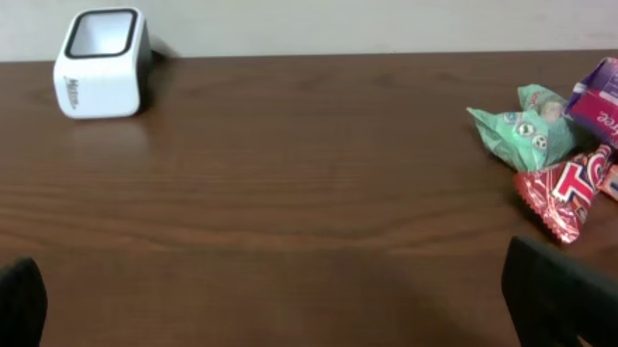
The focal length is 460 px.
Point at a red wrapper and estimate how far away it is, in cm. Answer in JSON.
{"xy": [556, 188], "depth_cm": 31.0}
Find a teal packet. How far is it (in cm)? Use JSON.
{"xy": [528, 138], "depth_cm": 36.6}
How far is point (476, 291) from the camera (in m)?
0.286
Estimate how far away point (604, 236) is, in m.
0.316
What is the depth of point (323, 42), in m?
0.604
